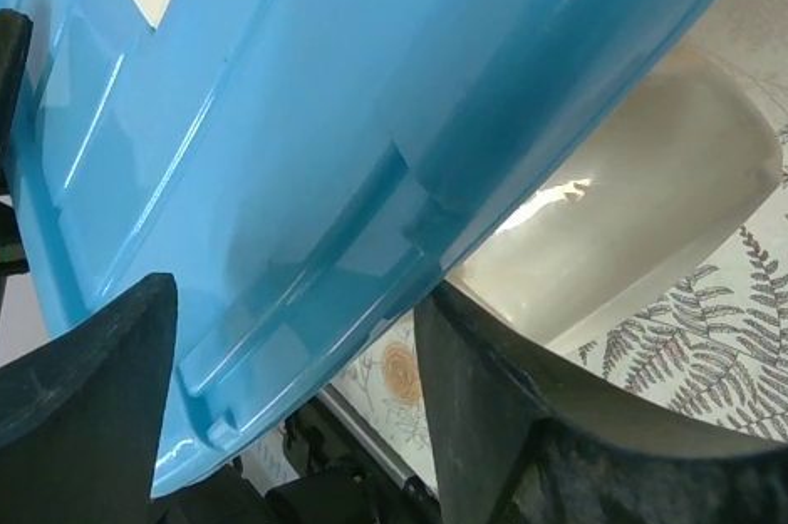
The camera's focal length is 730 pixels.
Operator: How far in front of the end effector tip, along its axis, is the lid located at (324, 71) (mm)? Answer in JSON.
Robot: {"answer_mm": 35}
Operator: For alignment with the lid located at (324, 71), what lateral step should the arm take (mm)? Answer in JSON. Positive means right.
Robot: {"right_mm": 6}
